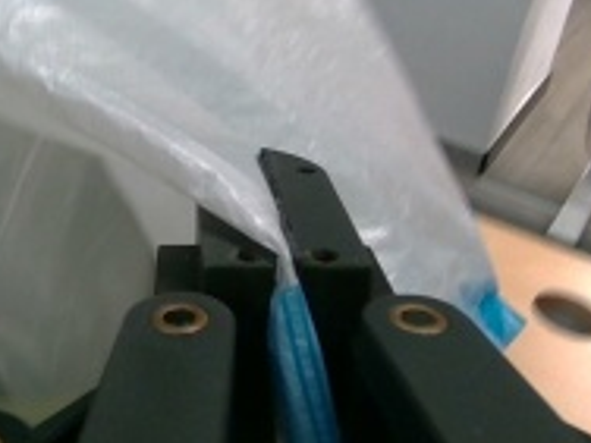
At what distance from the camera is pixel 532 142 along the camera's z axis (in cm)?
218.1

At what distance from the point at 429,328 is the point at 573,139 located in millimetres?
2342

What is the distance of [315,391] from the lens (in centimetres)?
7.7

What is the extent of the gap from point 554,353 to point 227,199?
17.78 inches

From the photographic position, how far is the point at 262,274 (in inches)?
3.28

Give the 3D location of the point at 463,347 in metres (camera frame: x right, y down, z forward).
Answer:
(0.016, 0.012, 0.070)

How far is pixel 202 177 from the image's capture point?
98 mm

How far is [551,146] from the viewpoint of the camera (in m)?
2.184

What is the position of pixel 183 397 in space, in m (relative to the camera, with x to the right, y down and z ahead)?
(-0.010, 0.015, 0.060)

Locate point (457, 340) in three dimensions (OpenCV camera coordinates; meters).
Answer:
(0.015, 0.012, 0.071)

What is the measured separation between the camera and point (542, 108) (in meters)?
2.423

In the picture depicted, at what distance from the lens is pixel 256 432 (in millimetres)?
86

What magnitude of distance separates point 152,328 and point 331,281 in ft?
0.074

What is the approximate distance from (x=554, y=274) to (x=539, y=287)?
25mm

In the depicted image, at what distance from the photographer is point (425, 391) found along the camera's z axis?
0.063 meters

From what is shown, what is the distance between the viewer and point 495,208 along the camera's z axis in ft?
6.047

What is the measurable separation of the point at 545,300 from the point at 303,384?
504 millimetres
